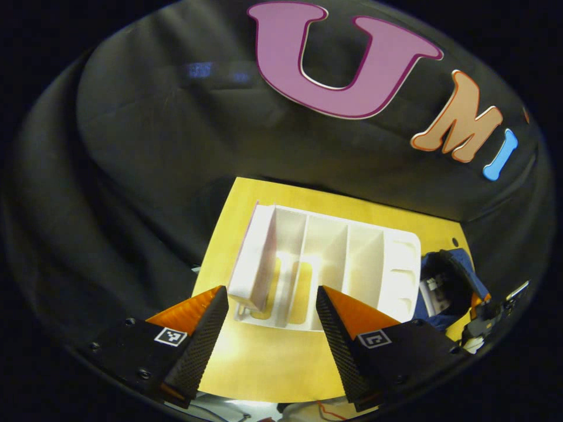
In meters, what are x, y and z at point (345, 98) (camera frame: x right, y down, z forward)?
(0.114, -0.229, 0.265)

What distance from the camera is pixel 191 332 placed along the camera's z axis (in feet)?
0.228

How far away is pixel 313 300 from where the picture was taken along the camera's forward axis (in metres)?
0.386

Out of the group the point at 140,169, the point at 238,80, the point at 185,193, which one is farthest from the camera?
the point at 185,193

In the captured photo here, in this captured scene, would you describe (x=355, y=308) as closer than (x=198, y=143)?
Yes

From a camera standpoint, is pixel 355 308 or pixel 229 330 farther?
pixel 229 330

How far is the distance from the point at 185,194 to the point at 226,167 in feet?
0.491

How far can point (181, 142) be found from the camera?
35.7 centimetres

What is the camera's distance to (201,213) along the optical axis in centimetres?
57.9

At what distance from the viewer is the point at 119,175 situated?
0.312 metres

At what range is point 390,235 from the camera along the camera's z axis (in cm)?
33.1

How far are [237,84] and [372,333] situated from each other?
408 mm

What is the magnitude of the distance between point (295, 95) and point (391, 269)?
0.411 metres

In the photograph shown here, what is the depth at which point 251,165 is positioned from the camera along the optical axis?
0.506m

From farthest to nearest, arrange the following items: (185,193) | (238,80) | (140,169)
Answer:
1. (185,193)
2. (140,169)
3. (238,80)

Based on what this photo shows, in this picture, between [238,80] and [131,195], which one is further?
[131,195]

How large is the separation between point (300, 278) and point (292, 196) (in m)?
0.272

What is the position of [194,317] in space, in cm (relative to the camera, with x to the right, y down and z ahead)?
(-5.0, 7.1, 8.4)

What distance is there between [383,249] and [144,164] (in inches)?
21.91

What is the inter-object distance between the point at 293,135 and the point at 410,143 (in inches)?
11.05

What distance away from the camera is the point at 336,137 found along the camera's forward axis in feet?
1.221

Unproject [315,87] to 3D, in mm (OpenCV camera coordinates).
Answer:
(60, -243, 257)

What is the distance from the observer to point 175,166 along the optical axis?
0.402 metres
